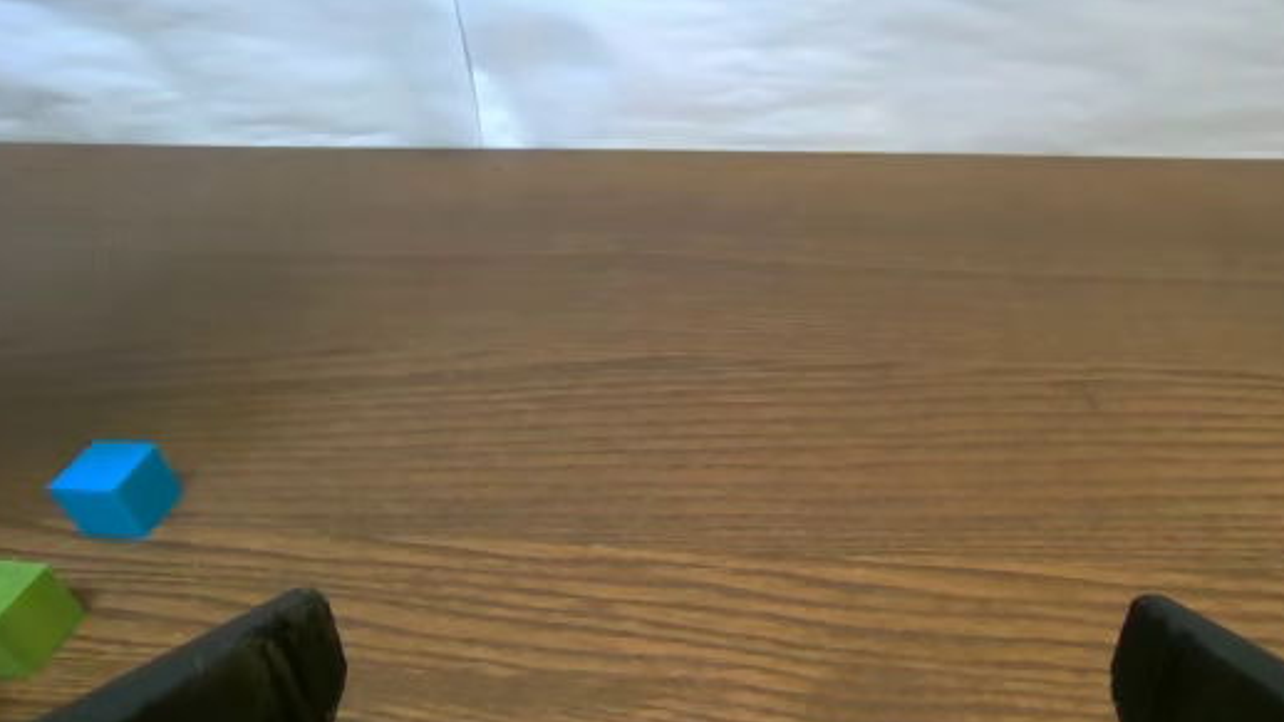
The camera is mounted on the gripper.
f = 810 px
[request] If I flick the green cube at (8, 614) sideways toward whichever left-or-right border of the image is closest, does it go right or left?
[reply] left
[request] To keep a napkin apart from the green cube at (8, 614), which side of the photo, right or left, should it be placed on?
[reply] right
